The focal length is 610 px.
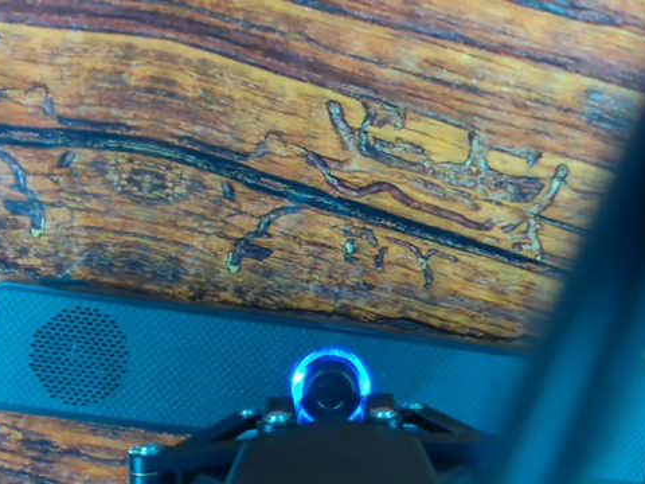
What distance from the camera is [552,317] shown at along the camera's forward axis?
1.103ft

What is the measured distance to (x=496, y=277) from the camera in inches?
13.15

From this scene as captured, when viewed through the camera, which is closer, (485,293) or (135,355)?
(135,355)

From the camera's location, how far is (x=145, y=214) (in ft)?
1.08

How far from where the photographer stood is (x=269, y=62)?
322mm

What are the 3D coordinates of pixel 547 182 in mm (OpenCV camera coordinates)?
(122, -32, 329)

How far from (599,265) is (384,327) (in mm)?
123

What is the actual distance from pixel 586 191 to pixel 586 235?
0.02m

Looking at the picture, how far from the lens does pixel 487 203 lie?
330mm

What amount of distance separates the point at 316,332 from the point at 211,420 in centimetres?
6.3

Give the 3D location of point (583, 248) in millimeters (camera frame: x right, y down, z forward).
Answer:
(144, 3, 332)

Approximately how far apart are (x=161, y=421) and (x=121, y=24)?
201 mm

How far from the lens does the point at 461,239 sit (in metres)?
0.33

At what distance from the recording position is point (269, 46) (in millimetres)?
321

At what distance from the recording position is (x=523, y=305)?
33.6 centimetres

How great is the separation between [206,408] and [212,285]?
0.246 feet

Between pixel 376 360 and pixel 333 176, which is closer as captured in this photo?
pixel 376 360

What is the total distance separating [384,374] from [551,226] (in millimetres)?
128

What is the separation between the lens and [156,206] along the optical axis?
0.33 m

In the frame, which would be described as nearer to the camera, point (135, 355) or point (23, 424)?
point (135, 355)

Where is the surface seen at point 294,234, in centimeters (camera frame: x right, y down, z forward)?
(-1.5, -0.4, 33.1)
